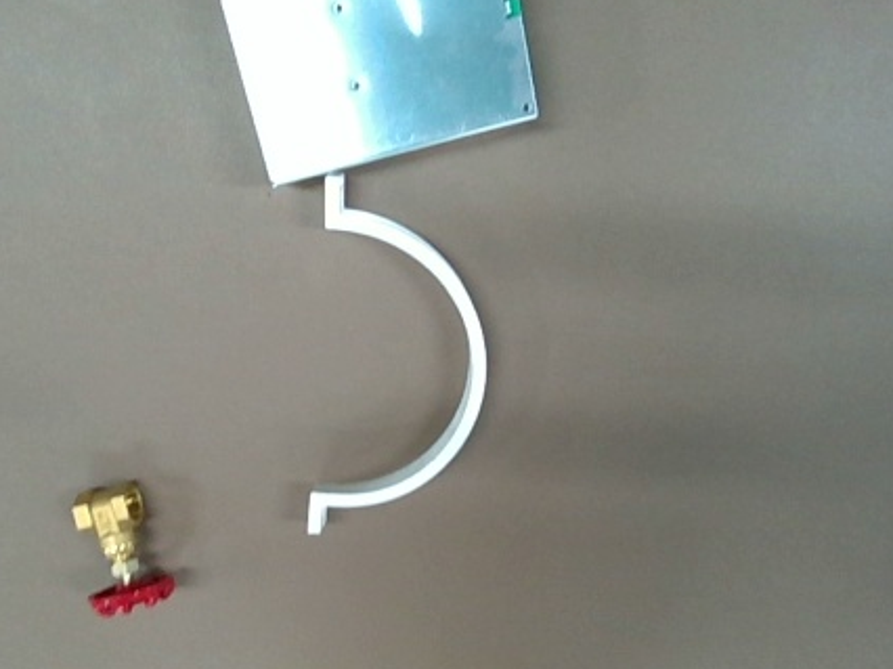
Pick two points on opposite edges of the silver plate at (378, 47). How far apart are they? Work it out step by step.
Physical span ≈ 12.9 cm
Opposite edges: (242, 73), (518, 2)
Apparent span = √((518 - 242)² + (73 - 2)²) = 285 px
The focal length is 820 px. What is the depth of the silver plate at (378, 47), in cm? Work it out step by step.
Distance = focal length · physical span / apparent span = 820 · 12.9 / 285 = 37.1 cm
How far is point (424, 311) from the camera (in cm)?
44.9
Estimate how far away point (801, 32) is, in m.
0.39
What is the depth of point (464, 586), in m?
0.51
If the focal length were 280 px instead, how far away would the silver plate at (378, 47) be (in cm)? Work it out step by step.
Distance = focal length · physical span / apparent span = 280 · 12.9 / 285 = 12.7 cm
